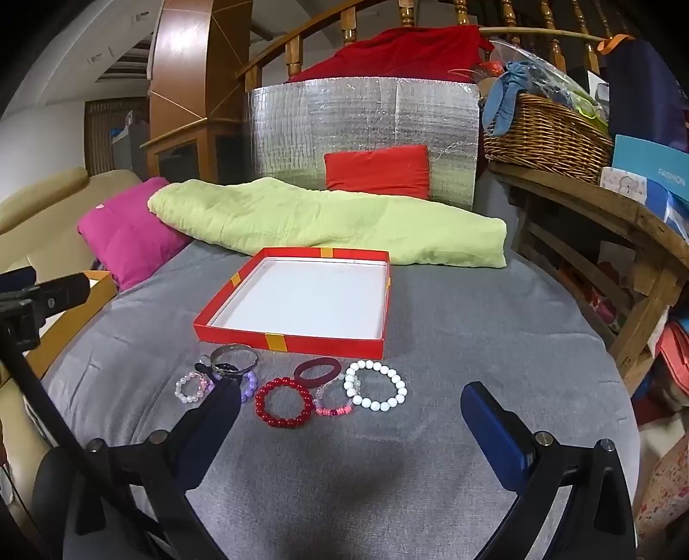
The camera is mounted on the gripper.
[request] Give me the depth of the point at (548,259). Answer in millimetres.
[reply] 896
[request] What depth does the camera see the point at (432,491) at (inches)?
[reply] 6.9
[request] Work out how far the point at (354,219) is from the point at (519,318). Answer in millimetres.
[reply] 392
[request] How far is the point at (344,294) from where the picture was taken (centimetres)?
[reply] 42.2
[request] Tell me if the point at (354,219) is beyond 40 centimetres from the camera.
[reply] yes
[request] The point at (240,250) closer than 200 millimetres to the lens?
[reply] no
